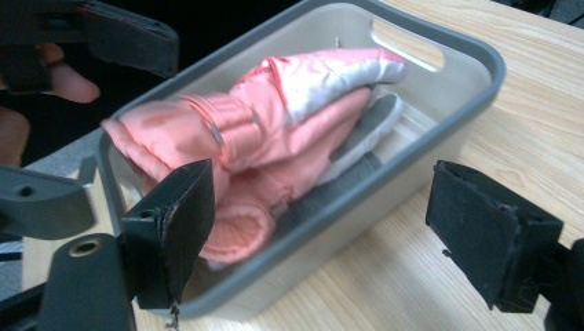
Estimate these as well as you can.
What distance is the point at (222,164) from the camera at?

15.1 cm

Between the point at (376,119) and the point at (183,271), which is at greater depth?

the point at (376,119)

How far is the point at (353,65) from me, looking through this camera?

19.2 cm

Give me the range from the camera to the point at (424,228).

22.9 cm

Find the distance between the point at (412,251) and the camera.

22.1 cm

For this image, is the point at (529,43) less than 70 cm away from the camera?

yes

